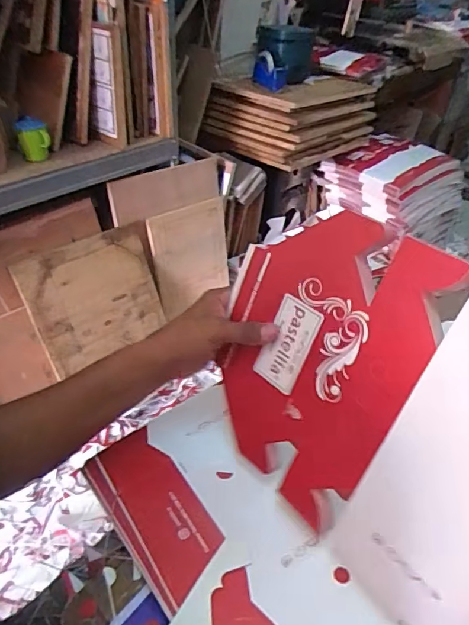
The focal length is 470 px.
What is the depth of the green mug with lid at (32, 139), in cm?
129.8
